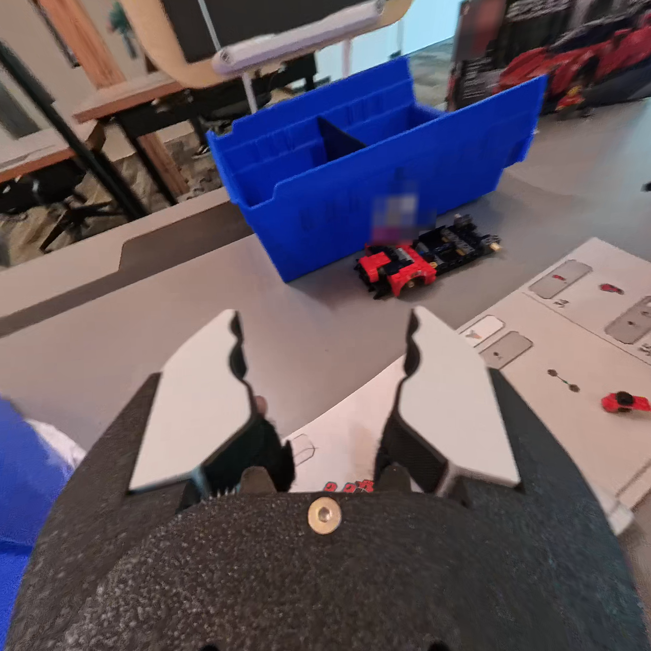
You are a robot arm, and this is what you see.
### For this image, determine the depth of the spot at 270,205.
0.220 m

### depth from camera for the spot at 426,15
3.450 m

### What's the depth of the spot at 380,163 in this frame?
0.228 m

